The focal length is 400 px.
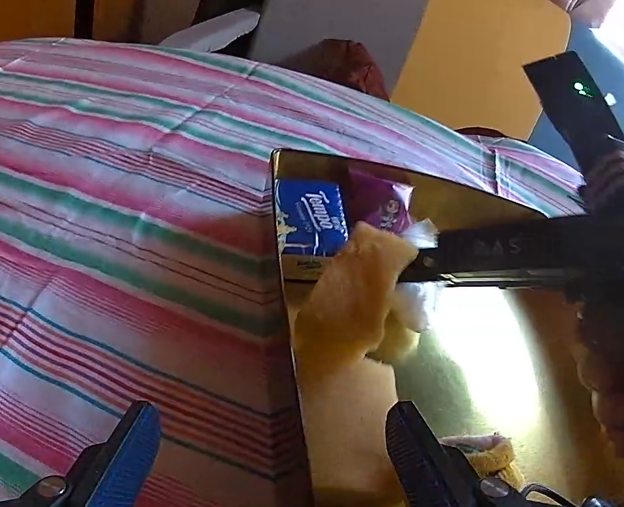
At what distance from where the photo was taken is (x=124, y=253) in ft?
0.774

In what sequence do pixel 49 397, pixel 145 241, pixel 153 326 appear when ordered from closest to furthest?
1. pixel 49 397
2. pixel 153 326
3. pixel 145 241

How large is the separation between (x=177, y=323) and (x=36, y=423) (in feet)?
0.314

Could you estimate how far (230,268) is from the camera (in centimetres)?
25.3

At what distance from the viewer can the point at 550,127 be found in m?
0.901

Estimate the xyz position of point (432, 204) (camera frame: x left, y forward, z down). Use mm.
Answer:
(-102, 330, -42)

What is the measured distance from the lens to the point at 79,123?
327 mm

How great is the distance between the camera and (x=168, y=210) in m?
0.275

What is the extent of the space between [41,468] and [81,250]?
14.1 centimetres

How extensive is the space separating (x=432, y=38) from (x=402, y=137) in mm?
575

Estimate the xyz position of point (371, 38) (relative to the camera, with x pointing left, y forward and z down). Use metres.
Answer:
(-0.157, 0.887, -0.533)

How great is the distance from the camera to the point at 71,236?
0.233 metres

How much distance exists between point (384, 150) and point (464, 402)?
29.1cm

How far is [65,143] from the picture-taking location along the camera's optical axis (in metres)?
0.301

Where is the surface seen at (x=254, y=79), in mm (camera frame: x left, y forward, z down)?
(69, 477, -225)

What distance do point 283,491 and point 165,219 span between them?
195 mm

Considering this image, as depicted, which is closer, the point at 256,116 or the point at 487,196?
the point at 487,196

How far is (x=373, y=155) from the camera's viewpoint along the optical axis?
0.418 metres

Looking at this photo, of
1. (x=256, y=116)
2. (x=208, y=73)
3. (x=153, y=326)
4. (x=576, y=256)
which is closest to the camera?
(x=576, y=256)

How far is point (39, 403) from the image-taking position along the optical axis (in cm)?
15.1

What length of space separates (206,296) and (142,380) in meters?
0.068

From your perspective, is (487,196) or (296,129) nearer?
(487,196)

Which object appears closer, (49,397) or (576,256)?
(576,256)
